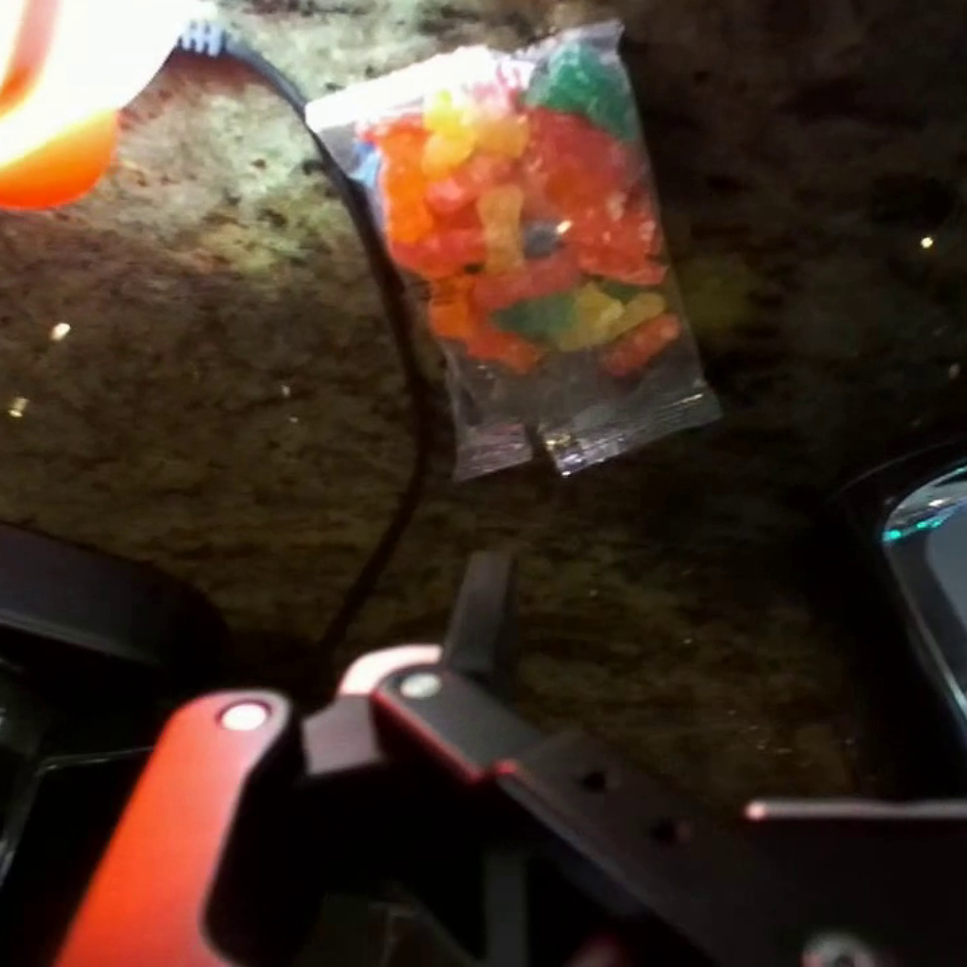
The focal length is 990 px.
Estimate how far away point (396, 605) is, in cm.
41.9
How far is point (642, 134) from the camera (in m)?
0.276
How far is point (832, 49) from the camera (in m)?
0.276
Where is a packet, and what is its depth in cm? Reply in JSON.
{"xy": [484, 143], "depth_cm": 26.4}
